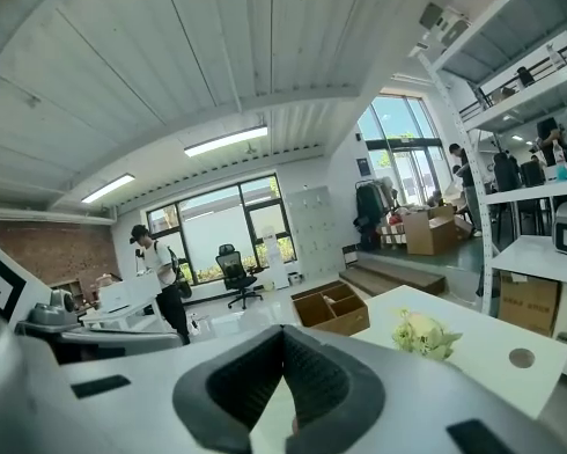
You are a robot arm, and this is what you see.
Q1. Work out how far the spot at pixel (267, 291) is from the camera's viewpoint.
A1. 3.37 m

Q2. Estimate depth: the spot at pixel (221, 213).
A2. 3.95 m

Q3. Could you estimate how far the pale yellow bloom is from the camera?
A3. 0.23 m

